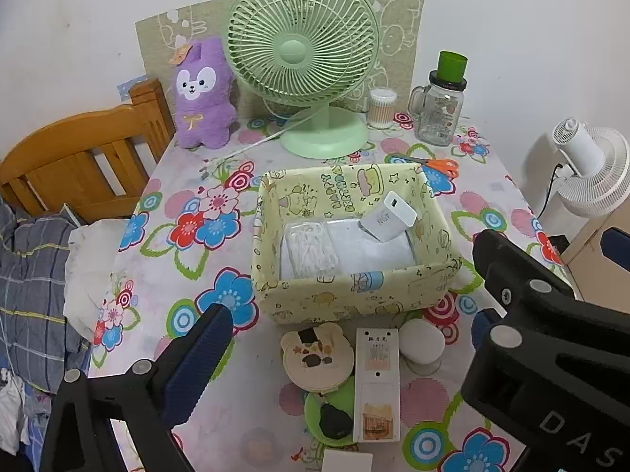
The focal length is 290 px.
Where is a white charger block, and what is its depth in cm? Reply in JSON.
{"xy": [388, 217], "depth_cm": 34.3}
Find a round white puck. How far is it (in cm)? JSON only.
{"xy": [422, 346], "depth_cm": 28.5}
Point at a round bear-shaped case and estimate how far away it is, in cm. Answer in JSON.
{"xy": [316, 358], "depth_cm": 27.4}
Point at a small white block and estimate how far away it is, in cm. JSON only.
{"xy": [346, 468], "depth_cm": 19.3}
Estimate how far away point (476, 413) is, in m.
0.24
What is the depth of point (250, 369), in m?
0.27
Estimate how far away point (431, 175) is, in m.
0.49
